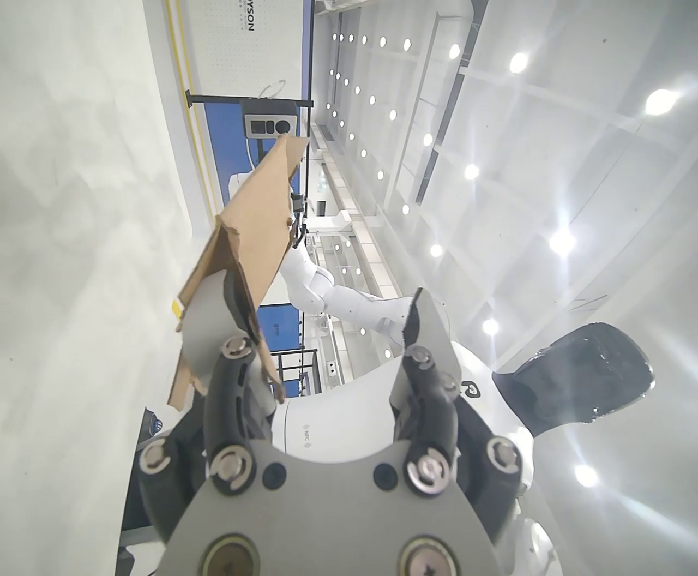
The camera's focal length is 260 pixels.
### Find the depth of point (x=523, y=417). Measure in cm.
Approx. 50.6 cm

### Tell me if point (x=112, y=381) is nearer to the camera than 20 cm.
No

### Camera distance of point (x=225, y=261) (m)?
Approx. 0.123 m

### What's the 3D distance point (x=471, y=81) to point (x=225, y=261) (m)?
Approx. 5.605 m

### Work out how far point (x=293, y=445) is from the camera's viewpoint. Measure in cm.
Approx. 46.5 cm

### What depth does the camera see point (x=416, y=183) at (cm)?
Approx. 552.3 cm

